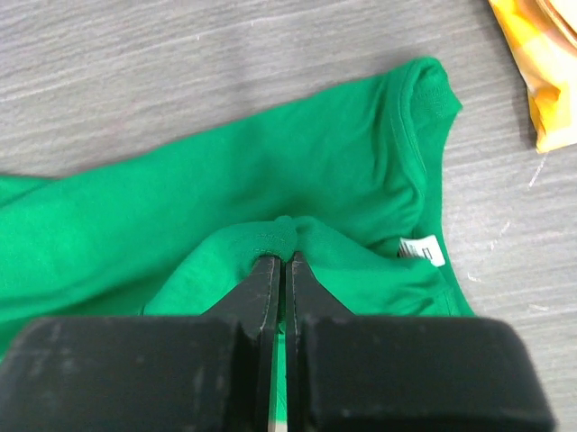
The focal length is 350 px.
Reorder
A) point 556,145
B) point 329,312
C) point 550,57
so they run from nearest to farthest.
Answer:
point 329,312 → point 550,57 → point 556,145

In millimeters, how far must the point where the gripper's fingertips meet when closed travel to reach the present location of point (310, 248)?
25

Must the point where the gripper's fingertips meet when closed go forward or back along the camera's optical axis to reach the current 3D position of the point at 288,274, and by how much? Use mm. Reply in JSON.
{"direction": "back", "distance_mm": 38}

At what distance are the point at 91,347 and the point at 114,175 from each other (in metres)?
0.214

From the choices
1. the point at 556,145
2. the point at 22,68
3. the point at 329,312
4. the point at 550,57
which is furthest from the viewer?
the point at 22,68

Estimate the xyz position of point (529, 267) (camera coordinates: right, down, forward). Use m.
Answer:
(0.156, 0.034, 0.227)

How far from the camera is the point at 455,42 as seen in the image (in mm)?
200

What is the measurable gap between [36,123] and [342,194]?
0.672 feet

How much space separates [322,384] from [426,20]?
0.731 feet

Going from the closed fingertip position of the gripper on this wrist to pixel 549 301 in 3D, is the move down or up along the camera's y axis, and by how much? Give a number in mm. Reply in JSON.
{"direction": "down", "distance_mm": 39}

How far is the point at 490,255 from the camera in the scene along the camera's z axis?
22.7 cm

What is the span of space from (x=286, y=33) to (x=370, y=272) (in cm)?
14.5

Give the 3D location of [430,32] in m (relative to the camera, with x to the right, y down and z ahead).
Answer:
(0.080, -0.105, 0.200)

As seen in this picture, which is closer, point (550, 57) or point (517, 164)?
point (550, 57)

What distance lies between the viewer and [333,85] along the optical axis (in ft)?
0.691

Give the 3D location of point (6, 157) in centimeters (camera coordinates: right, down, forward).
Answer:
(-19.2, -3.9, 23.7)

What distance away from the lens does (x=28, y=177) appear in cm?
23.5

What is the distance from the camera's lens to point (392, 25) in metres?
0.201

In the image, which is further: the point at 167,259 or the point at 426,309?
the point at 167,259

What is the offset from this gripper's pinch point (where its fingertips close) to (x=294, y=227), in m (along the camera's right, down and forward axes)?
(0.005, -0.012, 0.021)

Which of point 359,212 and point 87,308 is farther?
point 87,308

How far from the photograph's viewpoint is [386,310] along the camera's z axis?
0.630ft

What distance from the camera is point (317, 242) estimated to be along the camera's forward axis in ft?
0.576

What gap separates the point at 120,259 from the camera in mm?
236

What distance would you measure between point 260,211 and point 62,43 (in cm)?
16.2

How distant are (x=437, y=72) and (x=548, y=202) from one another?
11.1 cm

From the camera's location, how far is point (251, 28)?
8.16 inches
